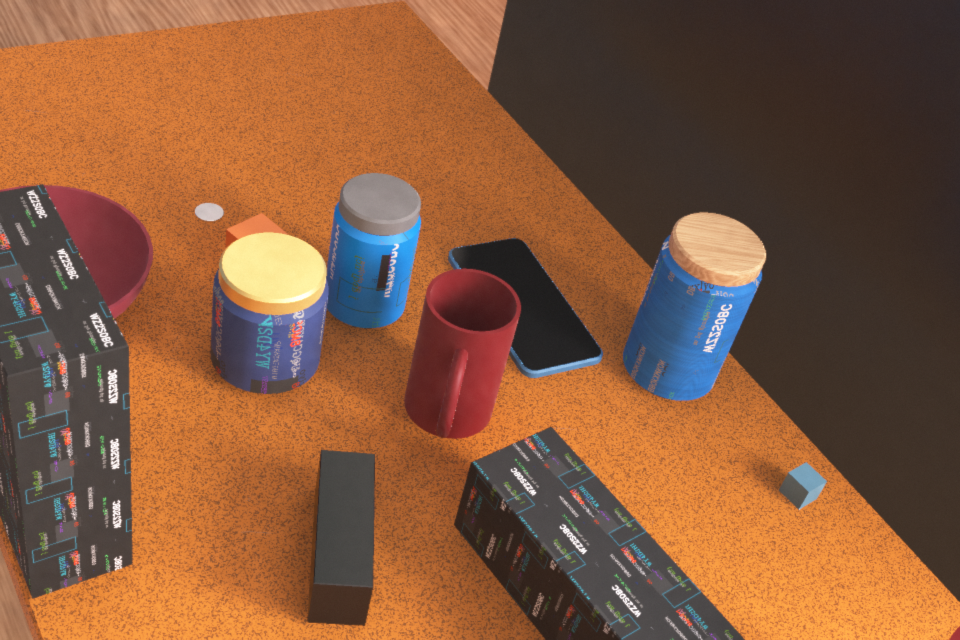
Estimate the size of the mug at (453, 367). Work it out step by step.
Physical size ≈ 12.3 cm
Endpoints: (435, 435), (481, 271)
Apparent size = √((481 − 435)² + (435 − 271)²) = 170 px
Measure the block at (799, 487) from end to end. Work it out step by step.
Physical size ≈ 2.8 cm
Endpoints: (788, 499), (815, 472)
Apparent size = √((815 − 788)² + (499 − 472)²) = 38 px
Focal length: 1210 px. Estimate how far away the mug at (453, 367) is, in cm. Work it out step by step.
Depth = focal length × physical size / apparent size = 1210 × 12.3 / 170 = 87.5 cm
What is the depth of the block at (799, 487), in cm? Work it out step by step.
Depth = focal length × physical size / apparent size = 1210 × 2.8 / 38 = 89.2 cm
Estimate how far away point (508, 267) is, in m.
1.038
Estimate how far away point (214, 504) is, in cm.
81.3
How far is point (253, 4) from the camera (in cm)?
287.9
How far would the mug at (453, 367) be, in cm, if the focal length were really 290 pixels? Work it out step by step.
Depth = focal length × physical size / apparent size = 290 × 12.3 / 170 = 21.0 cm
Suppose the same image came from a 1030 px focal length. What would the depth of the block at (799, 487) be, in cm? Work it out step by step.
Depth = focal length × physical size / apparent size = 1030 × 2.8 / 38 = 75.9 cm
